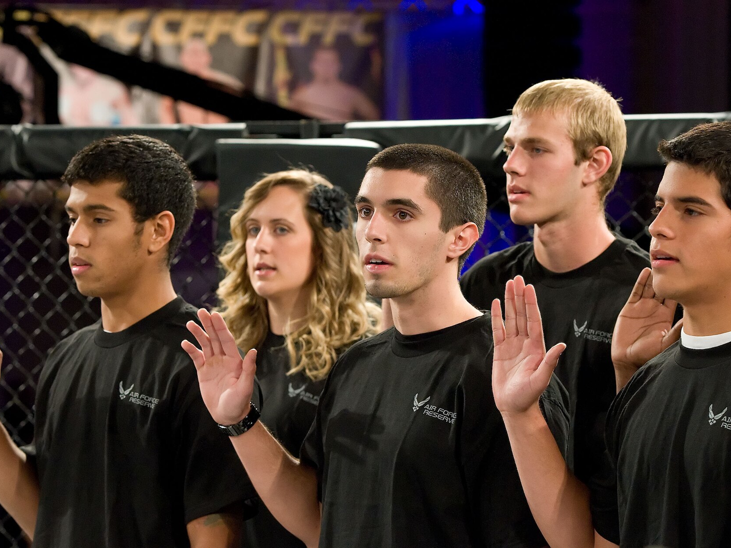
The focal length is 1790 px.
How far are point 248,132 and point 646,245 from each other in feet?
5.28

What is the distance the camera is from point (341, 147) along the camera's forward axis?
4860 millimetres

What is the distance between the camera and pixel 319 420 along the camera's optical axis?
3.50 meters

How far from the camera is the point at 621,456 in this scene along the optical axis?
2.94 m

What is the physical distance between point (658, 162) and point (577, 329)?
0.62 metres

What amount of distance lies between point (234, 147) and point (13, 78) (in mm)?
6408

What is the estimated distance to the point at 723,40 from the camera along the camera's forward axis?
9065 millimetres

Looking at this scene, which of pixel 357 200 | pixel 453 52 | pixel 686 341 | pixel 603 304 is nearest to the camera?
pixel 686 341

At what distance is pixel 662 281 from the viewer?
283 centimetres

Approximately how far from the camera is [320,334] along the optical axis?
4.62 meters

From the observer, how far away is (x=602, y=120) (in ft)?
14.3

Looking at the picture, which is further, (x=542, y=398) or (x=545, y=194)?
(x=545, y=194)

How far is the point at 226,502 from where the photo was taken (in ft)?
11.6

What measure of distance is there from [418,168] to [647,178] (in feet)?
18.7

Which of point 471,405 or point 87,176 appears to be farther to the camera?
point 87,176

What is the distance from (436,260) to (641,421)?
23.2 inches

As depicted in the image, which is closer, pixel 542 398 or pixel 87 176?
pixel 542 398

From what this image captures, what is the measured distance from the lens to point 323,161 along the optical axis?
4891 mm

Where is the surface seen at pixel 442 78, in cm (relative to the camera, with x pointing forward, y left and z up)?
(1080, -47, 119)

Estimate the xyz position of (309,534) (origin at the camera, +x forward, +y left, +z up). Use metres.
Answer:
(3.51, 0.11, -0.51)

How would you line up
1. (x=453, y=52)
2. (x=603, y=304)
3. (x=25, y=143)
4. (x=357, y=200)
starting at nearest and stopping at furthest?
(x=357, y=200) → (x=603, y=304) → (x=25, y=143) → (x=453, y=52)

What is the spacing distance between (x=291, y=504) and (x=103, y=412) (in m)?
0.54

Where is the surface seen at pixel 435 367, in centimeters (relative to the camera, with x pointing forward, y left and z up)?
(321, -13, -17)
